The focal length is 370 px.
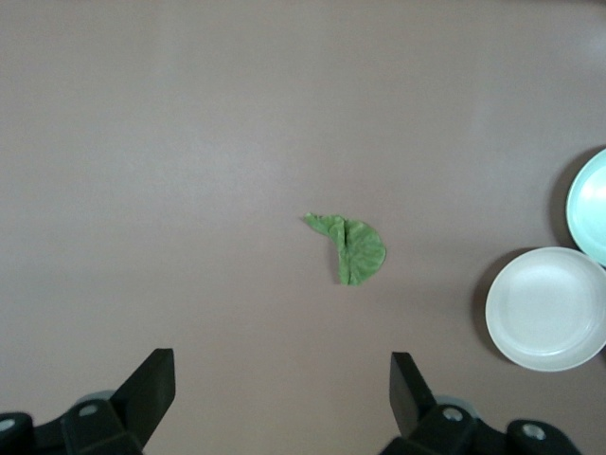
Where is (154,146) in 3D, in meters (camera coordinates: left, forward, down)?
(0.259, 0.626, -0.146)

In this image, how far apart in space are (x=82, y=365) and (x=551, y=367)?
810 mm

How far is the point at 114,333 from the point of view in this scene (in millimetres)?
660

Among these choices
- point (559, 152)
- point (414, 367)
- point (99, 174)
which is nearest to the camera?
point (414, 367)

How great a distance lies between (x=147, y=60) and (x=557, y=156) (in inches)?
27.11

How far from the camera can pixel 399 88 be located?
58.7 centimetres

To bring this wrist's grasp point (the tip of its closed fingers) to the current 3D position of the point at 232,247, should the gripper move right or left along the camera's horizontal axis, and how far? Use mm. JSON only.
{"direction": "left", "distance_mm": 116}

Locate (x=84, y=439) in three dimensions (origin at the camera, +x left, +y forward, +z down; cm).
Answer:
(5.9, 9.7, 5.5)

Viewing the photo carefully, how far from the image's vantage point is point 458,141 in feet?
1.923

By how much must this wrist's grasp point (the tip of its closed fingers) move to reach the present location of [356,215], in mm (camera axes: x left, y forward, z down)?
(-94, 444, -89)

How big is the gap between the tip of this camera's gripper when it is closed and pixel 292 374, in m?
0.511

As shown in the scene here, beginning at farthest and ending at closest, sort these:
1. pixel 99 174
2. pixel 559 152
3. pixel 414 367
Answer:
pixel 99 174 > pixel 559 152 > pixel 414 367

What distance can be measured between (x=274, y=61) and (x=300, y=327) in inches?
17.61

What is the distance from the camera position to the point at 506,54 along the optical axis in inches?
22.44

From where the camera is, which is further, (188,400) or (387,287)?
(188,400)

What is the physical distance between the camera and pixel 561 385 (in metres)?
0.603

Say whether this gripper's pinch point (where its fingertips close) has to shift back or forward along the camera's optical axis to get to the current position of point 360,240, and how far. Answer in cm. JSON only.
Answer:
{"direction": "forward", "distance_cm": 43.5}

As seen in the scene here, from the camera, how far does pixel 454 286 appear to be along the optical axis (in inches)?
23.81

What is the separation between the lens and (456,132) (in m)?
0.585

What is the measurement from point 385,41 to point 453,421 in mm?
605

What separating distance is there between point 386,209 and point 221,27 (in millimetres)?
406

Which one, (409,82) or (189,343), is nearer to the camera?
(409,82)

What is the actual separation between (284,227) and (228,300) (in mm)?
161

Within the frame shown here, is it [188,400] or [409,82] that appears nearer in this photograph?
[409,82]

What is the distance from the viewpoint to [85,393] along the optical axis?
26.54 inches

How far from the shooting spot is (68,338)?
0.668 meters

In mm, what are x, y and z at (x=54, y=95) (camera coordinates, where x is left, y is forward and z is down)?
(438, 633, -237)
